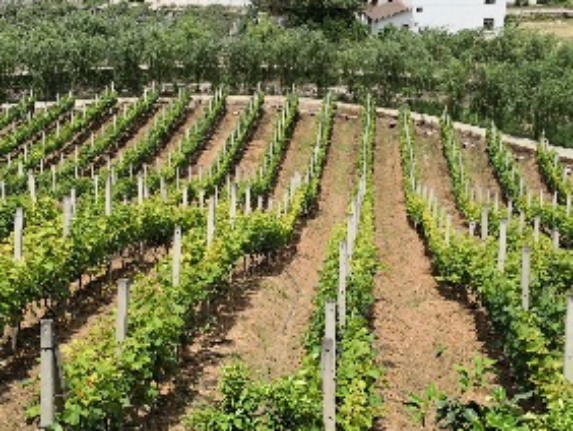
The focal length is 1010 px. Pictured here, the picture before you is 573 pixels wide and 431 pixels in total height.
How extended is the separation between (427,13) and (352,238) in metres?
44.2

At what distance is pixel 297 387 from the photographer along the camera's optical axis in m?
9.36

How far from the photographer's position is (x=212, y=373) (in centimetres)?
1406

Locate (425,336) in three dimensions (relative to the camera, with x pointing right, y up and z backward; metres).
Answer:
(2.28, -1.98, -16.53)

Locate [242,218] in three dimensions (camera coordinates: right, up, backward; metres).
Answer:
(-0.85, -0.06, -19.60)

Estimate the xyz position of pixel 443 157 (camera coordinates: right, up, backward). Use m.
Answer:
(5.12, 1.89, -32.67)

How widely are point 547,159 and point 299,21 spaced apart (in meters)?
33.7

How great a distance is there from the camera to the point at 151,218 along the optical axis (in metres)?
19.0

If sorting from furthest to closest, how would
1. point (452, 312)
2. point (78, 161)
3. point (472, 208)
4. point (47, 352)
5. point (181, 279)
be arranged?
point (78, 161) → point (472, 208) → point (452, 312) → point (181, 279) → point (47, 352)

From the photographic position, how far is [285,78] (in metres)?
40.9

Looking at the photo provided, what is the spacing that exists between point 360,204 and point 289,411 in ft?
46.7

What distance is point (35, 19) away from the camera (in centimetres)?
5870

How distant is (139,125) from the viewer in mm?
34515

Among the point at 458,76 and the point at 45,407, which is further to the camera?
the point at 458,76

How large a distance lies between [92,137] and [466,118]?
14465 mm

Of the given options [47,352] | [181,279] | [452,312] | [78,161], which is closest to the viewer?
[47,352]

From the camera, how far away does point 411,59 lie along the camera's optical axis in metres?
39.4

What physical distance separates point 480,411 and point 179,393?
5628mm

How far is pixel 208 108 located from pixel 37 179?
36.0ft

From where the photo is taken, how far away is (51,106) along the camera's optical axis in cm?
3516

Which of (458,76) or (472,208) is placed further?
(458,76)

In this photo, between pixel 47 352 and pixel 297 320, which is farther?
pixel 297 320

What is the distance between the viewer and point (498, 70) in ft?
121
